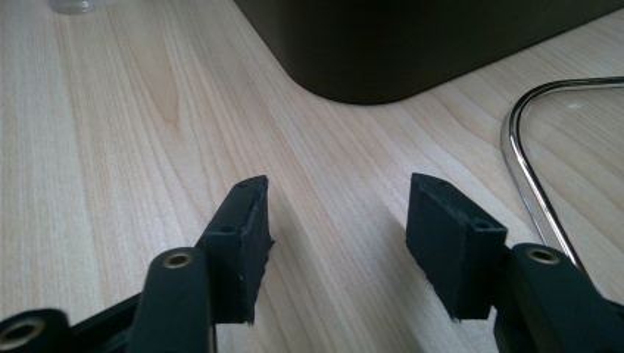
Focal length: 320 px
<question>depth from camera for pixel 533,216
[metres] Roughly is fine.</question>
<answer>0.11</answer>
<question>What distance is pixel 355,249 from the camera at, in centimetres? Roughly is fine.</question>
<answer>11</answer>
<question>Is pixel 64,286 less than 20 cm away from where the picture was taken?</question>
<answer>yes</answer>
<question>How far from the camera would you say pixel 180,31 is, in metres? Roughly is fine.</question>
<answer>0.17</answer>
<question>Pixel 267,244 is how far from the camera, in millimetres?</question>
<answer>93</answer>
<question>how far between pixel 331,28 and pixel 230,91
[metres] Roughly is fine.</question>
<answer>0.06</answer>
